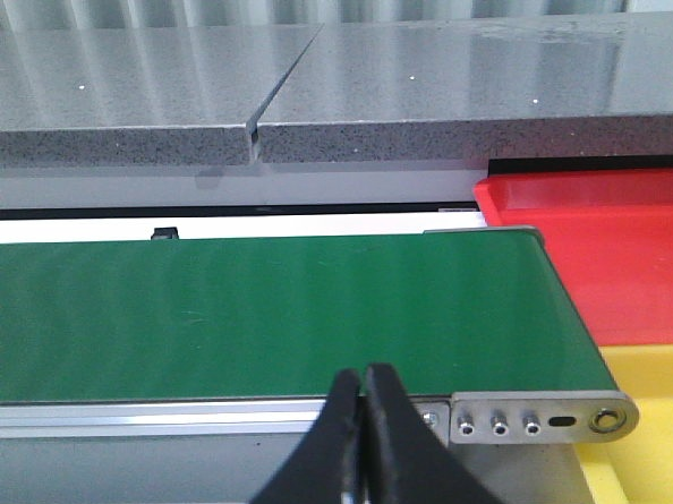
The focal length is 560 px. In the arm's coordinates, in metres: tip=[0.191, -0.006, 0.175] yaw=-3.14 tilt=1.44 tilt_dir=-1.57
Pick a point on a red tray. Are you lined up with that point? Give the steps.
Red tray: pixel (635, 266)
Where the gripper would land, going straight down: below the picture
Error right in the picture ~ 0.216 m
Error up in the picture ~ 0.314 m
Picture right, in the arm's axes = (cos(yaw), sin(yaw)) = (cos(-3.14), sin(-3.14)) = (-1.000, -0.002)
Picture up, in the arm's axes = (-sin(yaw), cos(yaw)) = (0.002, -1.000)
Move = error right * picture right + error up * picture up = 0.216 * (-1.000, -0.002) + 0.314 * (0.002, -1.000) = (-0.215, -0.314) m
New position = tip + move = (0.191, -0.006) + (-0.215, -0.314) = (-0.024, -0.320) m
Distance to move = sqrt((-0.215)**2 + (-0.314)**2) = 0.381 m
Lined up (within 0.02 m)? 0.381 >= 0.02, so no
